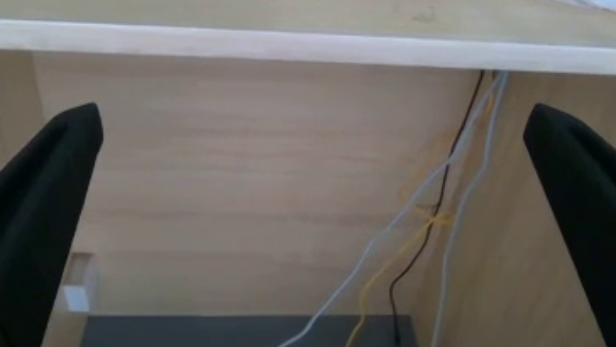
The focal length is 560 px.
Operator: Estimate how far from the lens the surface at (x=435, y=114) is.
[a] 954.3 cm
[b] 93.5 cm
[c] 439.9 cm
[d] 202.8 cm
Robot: b
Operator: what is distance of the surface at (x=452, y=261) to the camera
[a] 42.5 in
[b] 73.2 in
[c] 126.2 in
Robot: a
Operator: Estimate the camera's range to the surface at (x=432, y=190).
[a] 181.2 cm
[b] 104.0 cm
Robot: b
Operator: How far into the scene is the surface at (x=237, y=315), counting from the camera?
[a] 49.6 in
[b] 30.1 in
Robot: a
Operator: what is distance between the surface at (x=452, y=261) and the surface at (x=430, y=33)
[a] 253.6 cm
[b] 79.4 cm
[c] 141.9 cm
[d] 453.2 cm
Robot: b
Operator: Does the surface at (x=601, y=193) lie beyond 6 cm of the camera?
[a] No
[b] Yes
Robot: b
